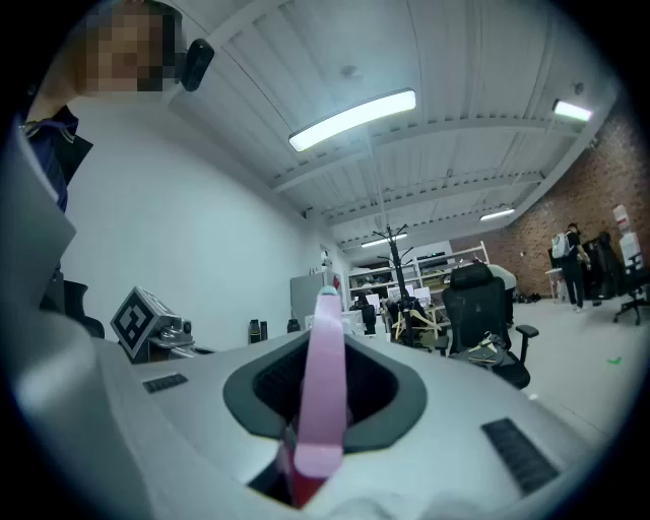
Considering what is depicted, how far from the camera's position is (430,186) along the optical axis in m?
2.282

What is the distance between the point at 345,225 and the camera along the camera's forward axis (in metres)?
3.557

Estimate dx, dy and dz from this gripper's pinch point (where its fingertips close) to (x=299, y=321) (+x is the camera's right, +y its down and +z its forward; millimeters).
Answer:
(-321, 744, 1709)

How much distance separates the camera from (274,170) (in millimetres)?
1885

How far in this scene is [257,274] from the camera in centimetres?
153.2

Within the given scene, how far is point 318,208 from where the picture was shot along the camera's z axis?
2.863 m

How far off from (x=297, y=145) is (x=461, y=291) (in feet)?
6.033

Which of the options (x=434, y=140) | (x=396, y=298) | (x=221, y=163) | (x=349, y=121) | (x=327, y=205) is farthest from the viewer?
(x=327, y=205)

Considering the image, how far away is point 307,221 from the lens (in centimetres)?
277.9

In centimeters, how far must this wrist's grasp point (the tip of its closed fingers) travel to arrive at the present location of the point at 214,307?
132.3

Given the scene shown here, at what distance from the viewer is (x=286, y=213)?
226.2cm

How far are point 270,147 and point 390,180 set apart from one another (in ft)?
5.918

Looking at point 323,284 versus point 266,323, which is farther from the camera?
point 323,284

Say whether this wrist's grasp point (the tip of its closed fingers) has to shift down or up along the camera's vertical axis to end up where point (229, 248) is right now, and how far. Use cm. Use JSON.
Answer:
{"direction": "up", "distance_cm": 13.8}

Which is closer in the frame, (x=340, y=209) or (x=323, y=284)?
(x=323, y=284)

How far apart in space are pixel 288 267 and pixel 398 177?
215.5cm

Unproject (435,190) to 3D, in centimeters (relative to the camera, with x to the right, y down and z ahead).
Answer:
(202.3, -123.9, 234.4)

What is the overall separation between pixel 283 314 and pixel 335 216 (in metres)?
2.195

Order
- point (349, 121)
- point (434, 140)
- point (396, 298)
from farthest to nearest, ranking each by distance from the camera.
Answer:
point (396, 298), point (434, 140), point (349, 121)

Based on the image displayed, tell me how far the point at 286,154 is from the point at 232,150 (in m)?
0.669

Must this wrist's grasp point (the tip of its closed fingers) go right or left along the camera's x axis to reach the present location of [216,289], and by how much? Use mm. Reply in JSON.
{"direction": "left", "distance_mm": 881}

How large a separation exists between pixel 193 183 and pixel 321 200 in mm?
1981

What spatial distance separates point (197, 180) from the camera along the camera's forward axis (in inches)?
41.02

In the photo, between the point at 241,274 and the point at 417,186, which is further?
the point at 417,186

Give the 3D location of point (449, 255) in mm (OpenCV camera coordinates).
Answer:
(2942, -50, 3064)

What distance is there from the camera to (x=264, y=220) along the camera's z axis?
1789 mm

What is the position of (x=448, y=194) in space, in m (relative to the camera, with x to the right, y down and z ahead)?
(2.228, -1.144, 2.228)
